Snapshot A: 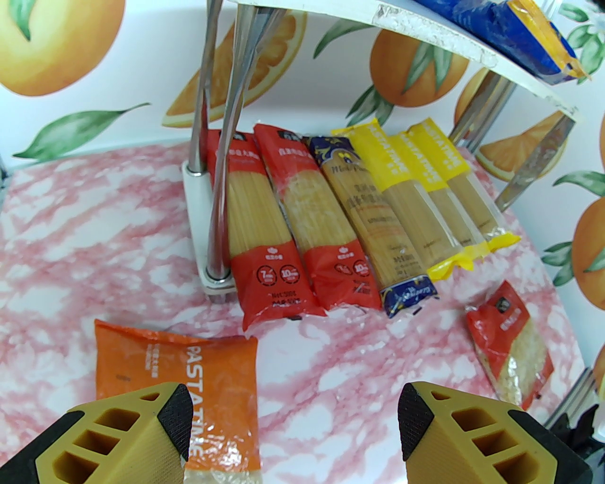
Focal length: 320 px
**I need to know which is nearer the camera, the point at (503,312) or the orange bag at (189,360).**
orange bag at (189,360)

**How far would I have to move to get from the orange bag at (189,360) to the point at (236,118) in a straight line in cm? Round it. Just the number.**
24

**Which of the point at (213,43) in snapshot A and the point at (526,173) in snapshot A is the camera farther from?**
point at (526,173) in snapshot A

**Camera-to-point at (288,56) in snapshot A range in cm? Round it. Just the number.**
48

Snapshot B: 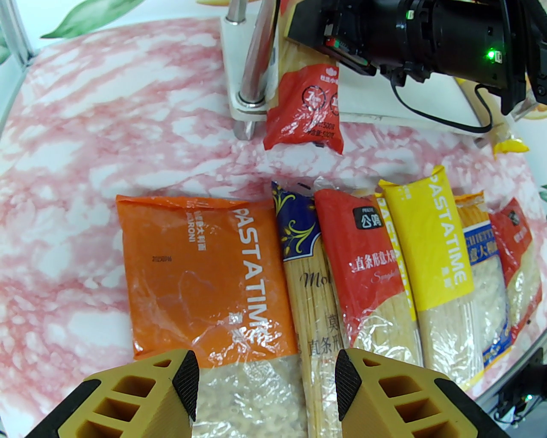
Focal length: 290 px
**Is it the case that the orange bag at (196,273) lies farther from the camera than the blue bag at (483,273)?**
no

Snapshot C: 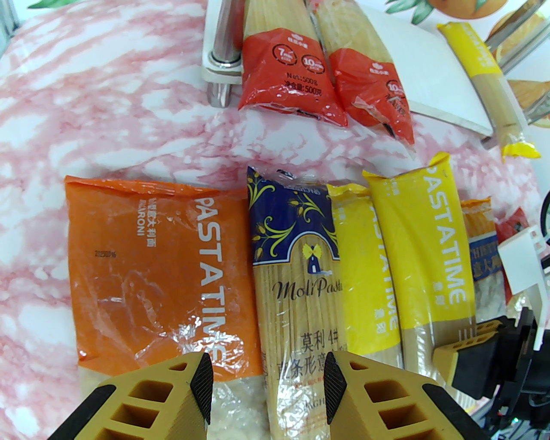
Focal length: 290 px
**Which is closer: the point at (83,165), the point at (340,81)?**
point at (340,81)

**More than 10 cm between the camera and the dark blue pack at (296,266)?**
yes

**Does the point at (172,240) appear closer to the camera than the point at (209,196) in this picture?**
yes

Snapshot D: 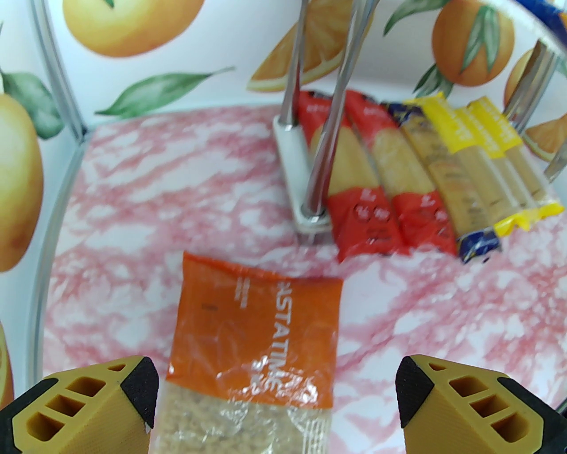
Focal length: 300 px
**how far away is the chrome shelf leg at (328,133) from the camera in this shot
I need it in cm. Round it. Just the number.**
23

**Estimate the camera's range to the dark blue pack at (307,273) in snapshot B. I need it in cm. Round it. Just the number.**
24

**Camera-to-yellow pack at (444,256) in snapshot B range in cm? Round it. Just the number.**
26

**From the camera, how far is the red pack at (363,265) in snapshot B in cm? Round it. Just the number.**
23

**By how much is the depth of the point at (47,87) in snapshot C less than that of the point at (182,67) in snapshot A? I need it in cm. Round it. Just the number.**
20

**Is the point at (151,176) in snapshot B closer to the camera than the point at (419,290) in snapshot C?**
no

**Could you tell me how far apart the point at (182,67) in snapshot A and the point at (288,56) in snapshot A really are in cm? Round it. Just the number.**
18

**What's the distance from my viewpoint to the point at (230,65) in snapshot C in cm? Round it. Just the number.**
21

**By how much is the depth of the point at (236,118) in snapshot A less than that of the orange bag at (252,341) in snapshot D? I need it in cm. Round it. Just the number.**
11

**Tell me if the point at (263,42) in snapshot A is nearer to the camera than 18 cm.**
yes

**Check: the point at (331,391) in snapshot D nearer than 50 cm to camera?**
yes

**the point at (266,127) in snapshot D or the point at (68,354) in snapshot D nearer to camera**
point at (68,354) in snapshot D

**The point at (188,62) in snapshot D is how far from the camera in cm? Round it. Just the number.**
48

